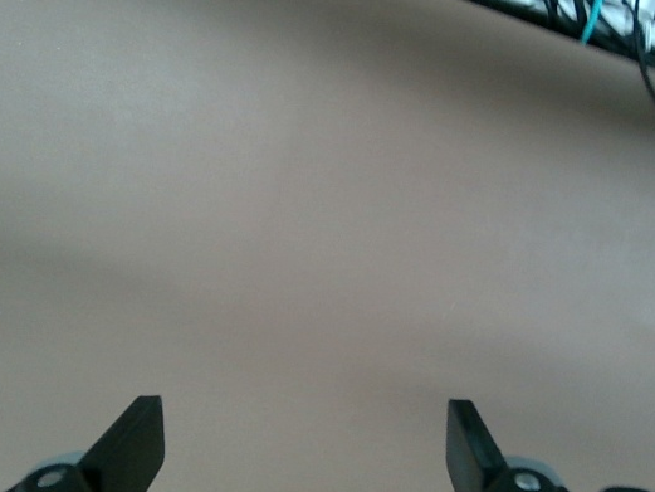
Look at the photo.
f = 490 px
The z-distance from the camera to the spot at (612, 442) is 588 millimeters.
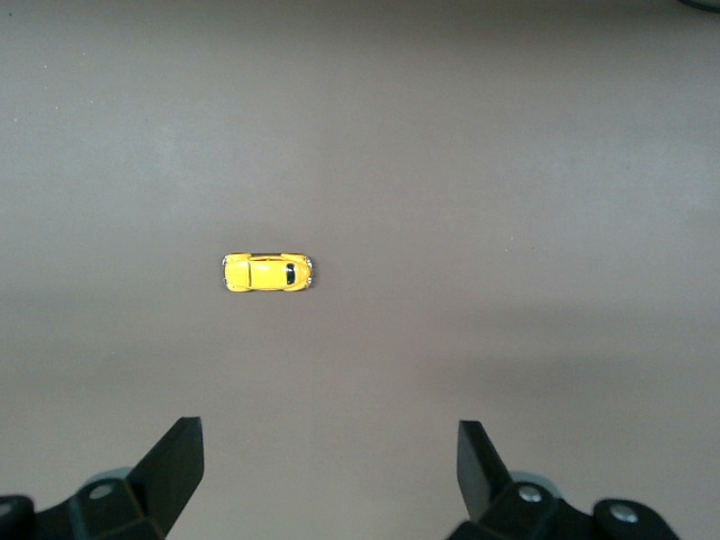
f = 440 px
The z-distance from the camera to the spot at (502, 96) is 528 millimeters.
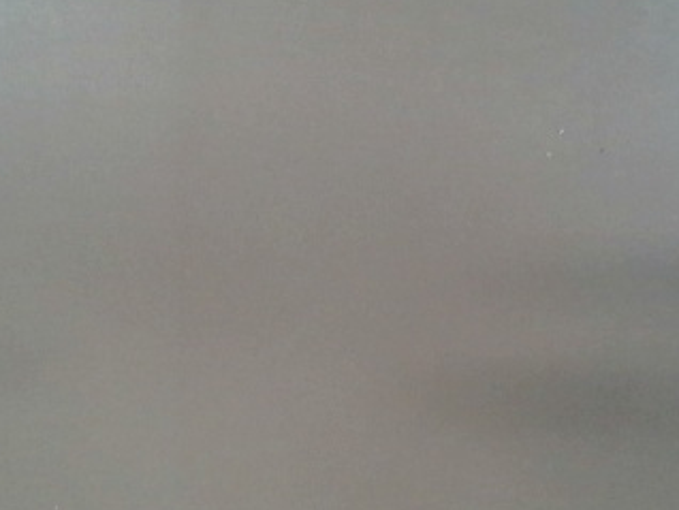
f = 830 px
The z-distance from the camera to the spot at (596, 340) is 566 millimeters.
